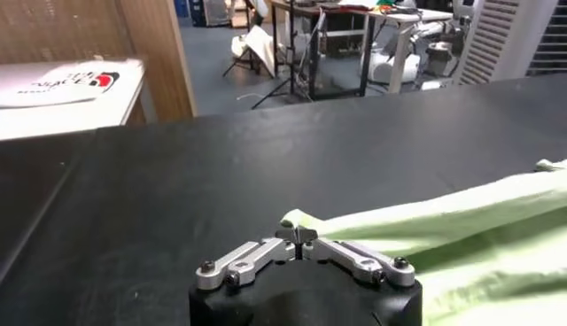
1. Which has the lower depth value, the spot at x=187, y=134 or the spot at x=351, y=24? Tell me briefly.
The spot at x=187, y=134 is closest.
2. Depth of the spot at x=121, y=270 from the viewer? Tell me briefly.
About 291 mm.
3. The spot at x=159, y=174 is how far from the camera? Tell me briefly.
424 mm or so.
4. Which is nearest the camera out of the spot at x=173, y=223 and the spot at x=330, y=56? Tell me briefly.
The spot at x=173, y=223 is closer.
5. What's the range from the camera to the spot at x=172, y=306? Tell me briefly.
That's 259 mm.
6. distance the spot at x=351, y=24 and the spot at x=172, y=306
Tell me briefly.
About 4199 mm.
